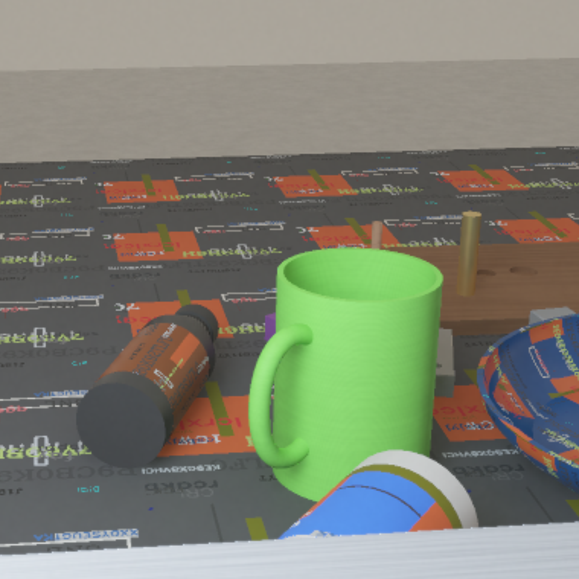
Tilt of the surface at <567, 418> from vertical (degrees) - 90 deg
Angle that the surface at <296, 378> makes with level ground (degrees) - 90 deg
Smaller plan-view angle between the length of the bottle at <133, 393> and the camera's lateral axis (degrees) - 78 deg
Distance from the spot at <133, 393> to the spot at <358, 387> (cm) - 12 cm
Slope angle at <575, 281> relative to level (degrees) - 0 deg
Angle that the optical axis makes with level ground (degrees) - 20 deg
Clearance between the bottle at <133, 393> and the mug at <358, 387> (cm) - 5 cm
